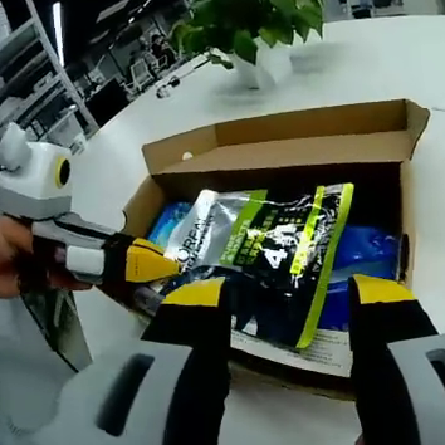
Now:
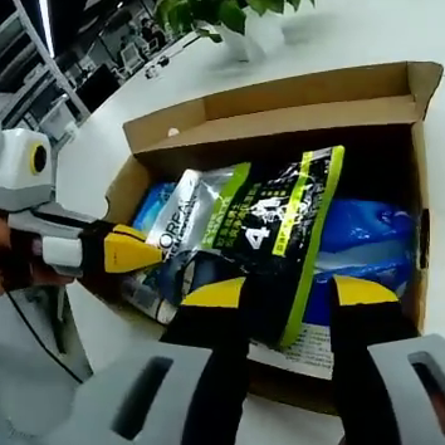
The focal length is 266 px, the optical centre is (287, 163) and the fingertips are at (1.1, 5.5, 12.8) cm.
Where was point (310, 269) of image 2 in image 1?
[324, 286]
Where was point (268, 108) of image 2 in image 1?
[277, 139]
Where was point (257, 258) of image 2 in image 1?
[276, 275]
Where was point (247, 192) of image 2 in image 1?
[264, 218]
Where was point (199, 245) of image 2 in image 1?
[217, 261]
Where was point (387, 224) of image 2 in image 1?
[377, 247]
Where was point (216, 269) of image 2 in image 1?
[237, 284]
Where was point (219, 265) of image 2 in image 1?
[239, 280]
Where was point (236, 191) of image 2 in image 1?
[255, 216]
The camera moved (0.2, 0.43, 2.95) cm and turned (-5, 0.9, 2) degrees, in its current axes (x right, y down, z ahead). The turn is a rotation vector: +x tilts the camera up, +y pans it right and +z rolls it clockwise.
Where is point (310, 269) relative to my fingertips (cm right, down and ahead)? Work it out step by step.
In image 1: (324, 286)
Lens distortion: too large to triangulate
Estimated depth ≈ 12.6 cm
Right of the camera ≈ 1.1 cm
Down from the camera ≈ 5.3 cm
Offset = (right, down, depth) − fingertips = (1.1, 5.3, 12.6) − (1.1, 5.5, 12.8) = (0.0, -0.2, -0.2) cm
If I closed now, would that point be between the fingertips? yes
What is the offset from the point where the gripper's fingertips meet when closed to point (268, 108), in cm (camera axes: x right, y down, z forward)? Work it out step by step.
In image 1: (277, 139)
Lens distortion: small
Corrected for the turn = (277, 139) rotated by (5, -0.9, -2) degrees = (271, 116)
Disparity in y = 116 − 108 = 8 px, too small to triangulate
Estimated depth ≈ 35.0 cm
Right of the camera ≈ -2.6 cm
Down from the camera ≈ -7.4 cm
Offset = (right, down, depth) − fingertips = (-2.6, -7.4, 35.0) − (1.1, 5.5, 12.8) = (-3.7, -12.9, 22.2) cm
If I closed now, would that point be between the fingertips? no
